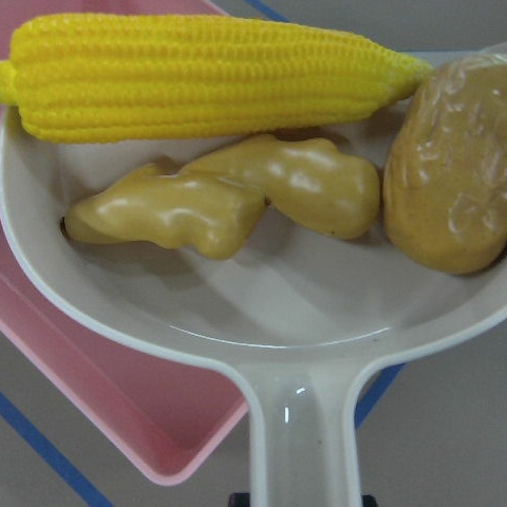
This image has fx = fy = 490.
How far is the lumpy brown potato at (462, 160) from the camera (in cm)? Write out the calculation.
Real size ≈ 7.9 cm
Edges: (423, 263), (504, 54)
Apparent size = √((504 − 423)² + (263 − 54)²) = 224 px
Depth = focal length × real size ÷ apparent size = 490 × 7.9 ÷ 224 = 17.3 cm
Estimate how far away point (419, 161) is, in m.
0.176
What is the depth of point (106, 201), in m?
0.186
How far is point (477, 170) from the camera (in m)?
0.171
